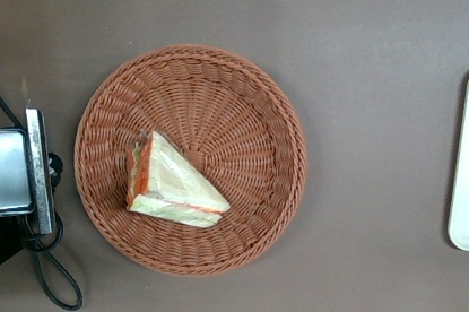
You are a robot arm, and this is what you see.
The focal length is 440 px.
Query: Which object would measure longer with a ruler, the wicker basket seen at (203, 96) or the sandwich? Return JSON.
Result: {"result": "wicker basket"}
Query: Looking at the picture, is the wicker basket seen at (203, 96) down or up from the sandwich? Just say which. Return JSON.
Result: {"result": "up"}
